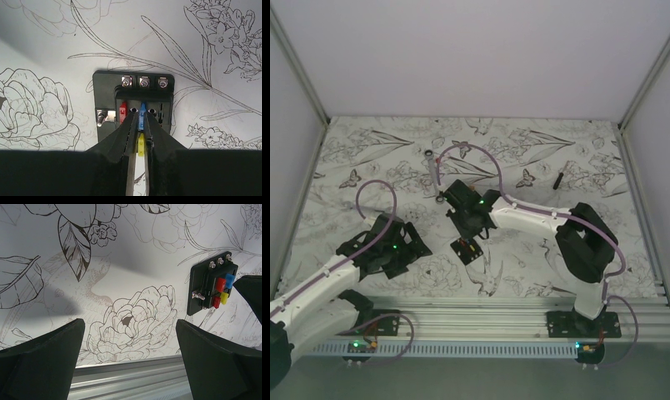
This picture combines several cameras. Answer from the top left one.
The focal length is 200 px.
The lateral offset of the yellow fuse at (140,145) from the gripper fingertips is 0.003 meters to the right.
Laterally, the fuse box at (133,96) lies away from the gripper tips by 0.002 meters to the left.
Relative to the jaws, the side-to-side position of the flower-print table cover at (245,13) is 0.082 meters to the right.
